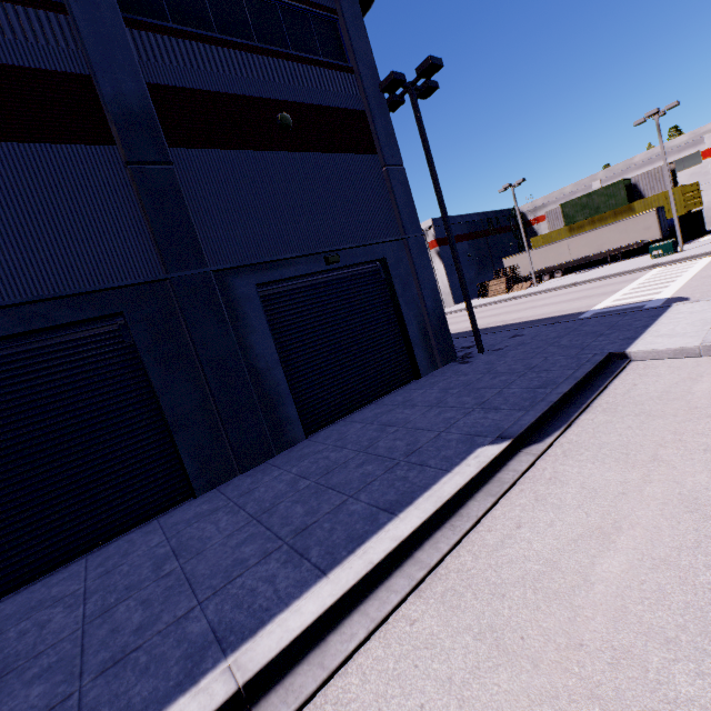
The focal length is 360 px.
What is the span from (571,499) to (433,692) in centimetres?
293

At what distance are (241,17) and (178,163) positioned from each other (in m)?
5.22

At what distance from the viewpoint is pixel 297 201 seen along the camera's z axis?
34.0ft

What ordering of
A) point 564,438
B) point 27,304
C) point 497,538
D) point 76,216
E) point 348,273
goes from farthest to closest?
point 348,273
point 76,216
point 27,304
point 564,438
point 497,538

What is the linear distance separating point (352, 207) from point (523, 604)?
11.0 m

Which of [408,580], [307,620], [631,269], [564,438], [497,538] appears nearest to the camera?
[307,620]

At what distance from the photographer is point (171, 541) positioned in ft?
20.7

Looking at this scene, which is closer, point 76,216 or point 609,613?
point 609,613

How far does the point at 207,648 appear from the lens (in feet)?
12.3

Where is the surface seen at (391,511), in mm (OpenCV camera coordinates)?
(524, 2267, 5164)

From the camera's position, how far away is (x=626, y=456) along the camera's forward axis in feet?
17.1

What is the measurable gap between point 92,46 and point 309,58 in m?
6.09

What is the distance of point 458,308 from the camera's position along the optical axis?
125 ft

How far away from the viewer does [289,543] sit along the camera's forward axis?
5.16 metres

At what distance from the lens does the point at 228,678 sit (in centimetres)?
331

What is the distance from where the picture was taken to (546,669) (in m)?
2.85

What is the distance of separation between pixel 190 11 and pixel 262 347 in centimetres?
880

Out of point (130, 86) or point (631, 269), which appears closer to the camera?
point (130, 86)

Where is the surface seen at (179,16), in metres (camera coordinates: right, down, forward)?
(-4.44, -8.55, 8.96)

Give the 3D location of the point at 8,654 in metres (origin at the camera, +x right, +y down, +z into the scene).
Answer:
(-4.54, 3.91, 4.64)

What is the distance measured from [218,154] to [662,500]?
11.0 m

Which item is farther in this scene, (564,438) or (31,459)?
(31,459)

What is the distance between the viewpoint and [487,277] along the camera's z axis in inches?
1946
